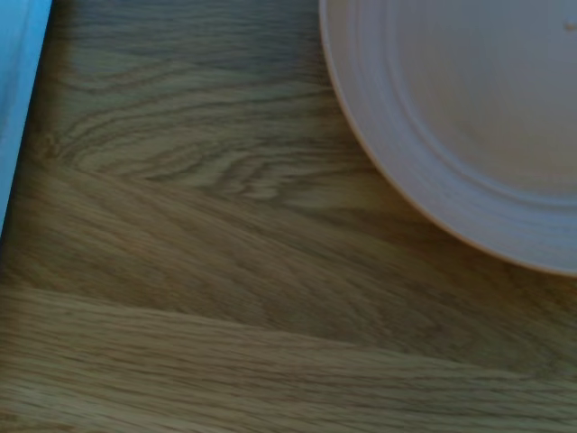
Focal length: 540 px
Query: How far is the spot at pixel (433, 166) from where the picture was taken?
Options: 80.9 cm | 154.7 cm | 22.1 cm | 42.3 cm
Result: 22.1 cm
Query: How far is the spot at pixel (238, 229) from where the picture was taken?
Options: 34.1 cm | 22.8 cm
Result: 22.8 cm
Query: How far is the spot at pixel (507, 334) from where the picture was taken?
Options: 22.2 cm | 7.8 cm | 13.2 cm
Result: 22.2 cm
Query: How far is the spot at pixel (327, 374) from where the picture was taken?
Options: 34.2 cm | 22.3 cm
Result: 22.3 cm
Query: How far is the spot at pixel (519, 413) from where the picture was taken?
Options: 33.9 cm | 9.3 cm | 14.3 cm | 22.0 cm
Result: 22.0 cm
